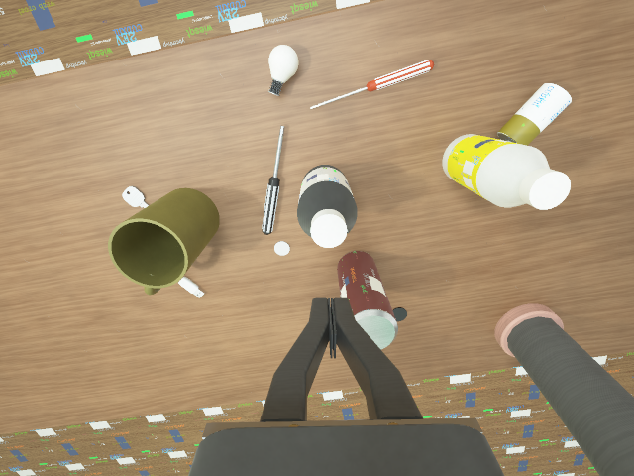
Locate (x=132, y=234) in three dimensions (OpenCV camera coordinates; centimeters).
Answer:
(-19.7, -0.4, 32.3)

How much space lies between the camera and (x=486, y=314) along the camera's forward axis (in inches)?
17.93

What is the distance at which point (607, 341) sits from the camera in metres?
0.48

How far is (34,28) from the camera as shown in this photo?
99.9cm

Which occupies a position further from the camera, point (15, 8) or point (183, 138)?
point (15, 8)

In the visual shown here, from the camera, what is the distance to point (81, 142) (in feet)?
1.16

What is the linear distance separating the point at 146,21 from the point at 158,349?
1.06 metres

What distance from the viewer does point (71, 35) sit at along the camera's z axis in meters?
1.01

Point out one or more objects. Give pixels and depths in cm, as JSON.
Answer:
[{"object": "bulb", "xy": [281, 66], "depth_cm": 29.6}, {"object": "can", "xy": [367, 297], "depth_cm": 31.1}, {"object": "bottle", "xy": [326, 205], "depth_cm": 26.1}, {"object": "screwdriver", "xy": [272, 191], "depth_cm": 36.3}, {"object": "coin", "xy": [281, 248], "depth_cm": 40.7}, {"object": "mug", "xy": [158, 248], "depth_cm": 35.9}]

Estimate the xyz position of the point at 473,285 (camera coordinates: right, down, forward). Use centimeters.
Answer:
(22.3, 6.7, 43.4)

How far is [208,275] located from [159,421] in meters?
1.90

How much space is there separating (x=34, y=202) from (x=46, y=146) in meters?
0.08

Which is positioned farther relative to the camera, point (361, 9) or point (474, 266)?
point (474, 266)

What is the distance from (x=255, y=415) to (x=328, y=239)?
188.4 cm

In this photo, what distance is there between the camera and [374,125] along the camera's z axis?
34.5 cm

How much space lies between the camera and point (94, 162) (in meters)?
0.36

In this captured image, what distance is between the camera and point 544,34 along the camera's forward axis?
1.015 ft

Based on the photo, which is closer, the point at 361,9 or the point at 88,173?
the point at 361,9
